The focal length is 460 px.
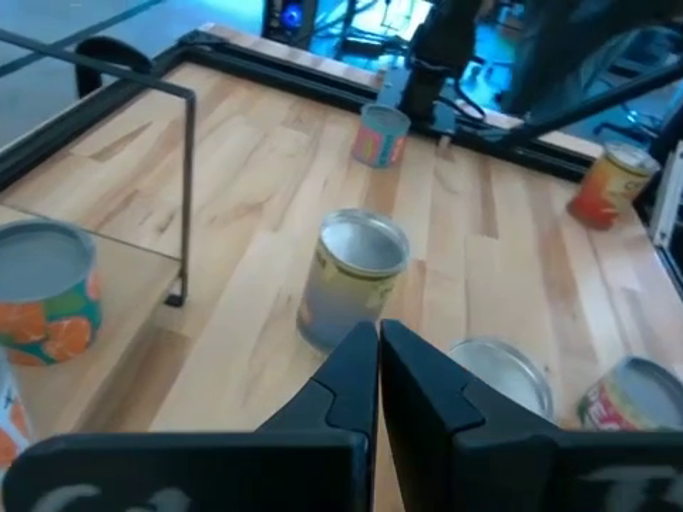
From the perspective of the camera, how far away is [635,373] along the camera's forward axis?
36.7cm

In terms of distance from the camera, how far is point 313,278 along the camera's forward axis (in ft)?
1.125

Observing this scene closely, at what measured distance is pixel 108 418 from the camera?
292mm

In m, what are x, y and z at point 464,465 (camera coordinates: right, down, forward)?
(0.015, 0.026, 0.056)

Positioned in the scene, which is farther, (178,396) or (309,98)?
(309,98)

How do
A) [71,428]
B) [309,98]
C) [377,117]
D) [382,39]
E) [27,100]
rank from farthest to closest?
[382,39] → [27,100] → [309,98] → [377,117] → [71,428]

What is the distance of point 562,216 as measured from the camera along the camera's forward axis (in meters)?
0.632

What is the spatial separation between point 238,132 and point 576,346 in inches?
18.05

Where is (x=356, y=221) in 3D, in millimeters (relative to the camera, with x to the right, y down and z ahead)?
(11, -27, 354)

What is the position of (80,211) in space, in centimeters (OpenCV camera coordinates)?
(-24.2, -4.1, 42.1)

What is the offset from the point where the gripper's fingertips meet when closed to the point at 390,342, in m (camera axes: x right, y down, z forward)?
(0.001, -0.003, -0.017)

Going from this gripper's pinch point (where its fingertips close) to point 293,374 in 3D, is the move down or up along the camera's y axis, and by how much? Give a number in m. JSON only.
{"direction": "down", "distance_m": 0.071}

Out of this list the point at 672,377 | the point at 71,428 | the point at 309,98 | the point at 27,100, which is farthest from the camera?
the point at 27,100

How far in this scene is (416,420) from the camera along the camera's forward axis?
0.245 ft

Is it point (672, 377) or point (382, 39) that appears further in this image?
point (382, 39)

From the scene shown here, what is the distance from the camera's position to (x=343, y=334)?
35.8cm

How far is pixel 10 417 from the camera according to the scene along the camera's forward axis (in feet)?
0.668

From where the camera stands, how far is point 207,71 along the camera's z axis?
2.273ft

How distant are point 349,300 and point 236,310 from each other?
107 millimetres

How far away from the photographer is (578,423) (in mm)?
382

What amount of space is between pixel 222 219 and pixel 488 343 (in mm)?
285

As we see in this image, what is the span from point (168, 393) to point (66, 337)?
0.278ft

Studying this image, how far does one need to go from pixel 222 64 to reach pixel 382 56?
8.631 feet

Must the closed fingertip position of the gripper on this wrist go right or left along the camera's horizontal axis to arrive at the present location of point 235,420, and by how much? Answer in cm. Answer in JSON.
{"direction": "left", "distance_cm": 8.1}

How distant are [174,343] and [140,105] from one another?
370 mm

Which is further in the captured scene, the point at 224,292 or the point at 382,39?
the point at 382,39

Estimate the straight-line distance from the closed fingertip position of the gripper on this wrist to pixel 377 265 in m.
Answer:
0.215
